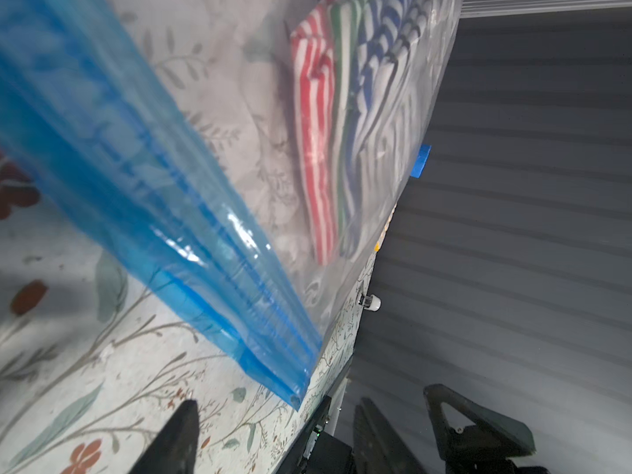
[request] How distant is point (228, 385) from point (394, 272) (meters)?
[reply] 0.564 m
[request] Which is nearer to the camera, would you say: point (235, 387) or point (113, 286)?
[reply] Point (113, 286)
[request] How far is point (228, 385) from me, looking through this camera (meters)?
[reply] 0.185 m
